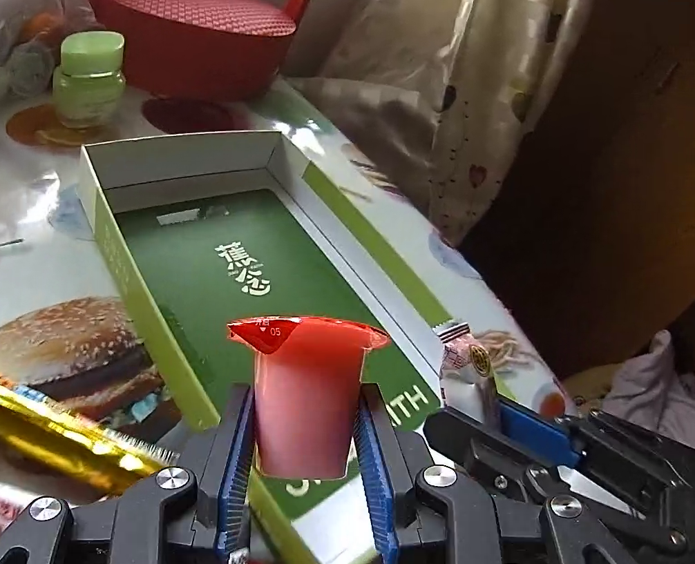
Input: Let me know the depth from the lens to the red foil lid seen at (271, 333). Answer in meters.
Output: 0.104 m
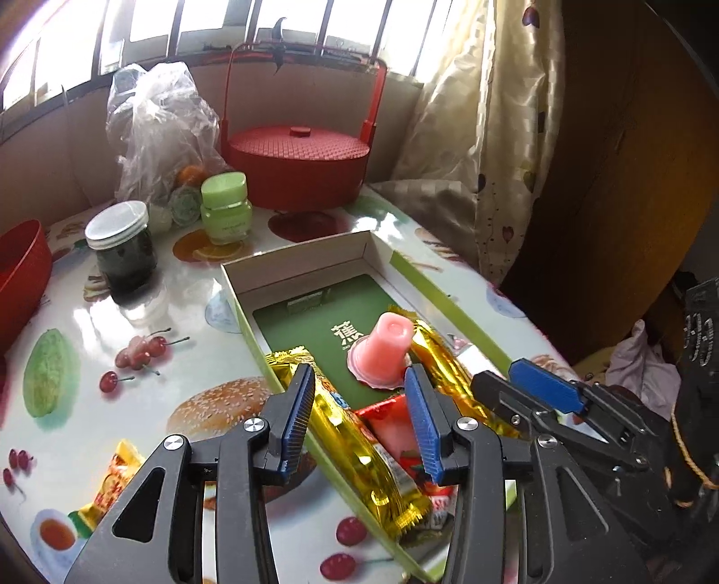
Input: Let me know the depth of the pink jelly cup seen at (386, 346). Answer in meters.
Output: 0.170 m
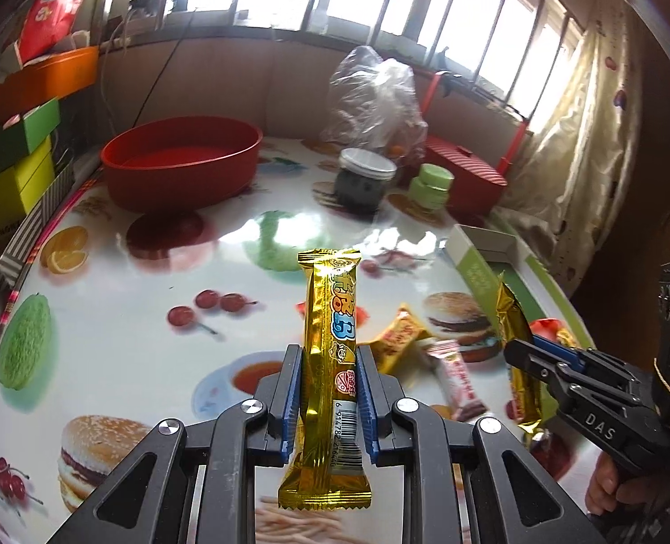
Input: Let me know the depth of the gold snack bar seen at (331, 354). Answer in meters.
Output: 0.108 m
